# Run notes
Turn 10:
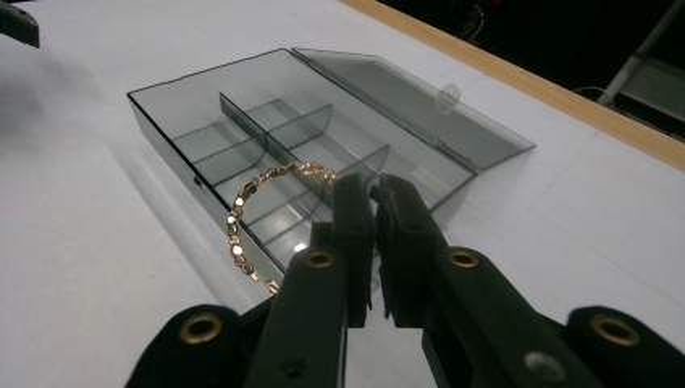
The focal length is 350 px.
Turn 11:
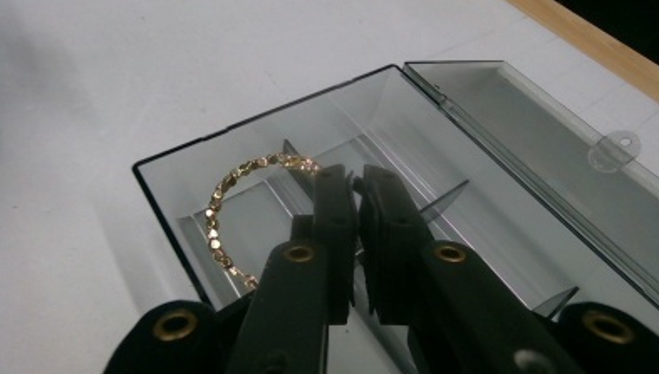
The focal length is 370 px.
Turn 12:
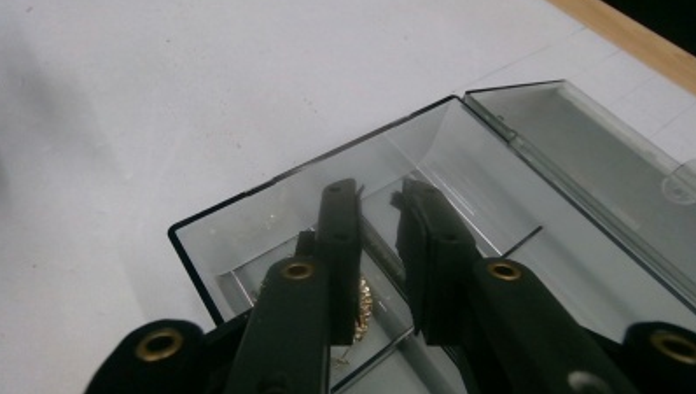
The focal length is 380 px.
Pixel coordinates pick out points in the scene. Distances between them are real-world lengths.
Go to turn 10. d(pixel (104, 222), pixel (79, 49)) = 8.9 in
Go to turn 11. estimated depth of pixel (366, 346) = 5.5 in
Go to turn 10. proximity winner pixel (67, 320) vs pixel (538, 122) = pixel (67, 320)
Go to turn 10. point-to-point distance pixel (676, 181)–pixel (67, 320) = 16.8 in
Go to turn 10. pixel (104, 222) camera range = 8.0 in
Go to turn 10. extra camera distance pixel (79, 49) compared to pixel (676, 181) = 1.8 in
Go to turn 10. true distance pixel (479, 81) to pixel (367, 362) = 12.2 in
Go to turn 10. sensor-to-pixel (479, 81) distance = 14.4 in
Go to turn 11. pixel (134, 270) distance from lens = 5.7 in
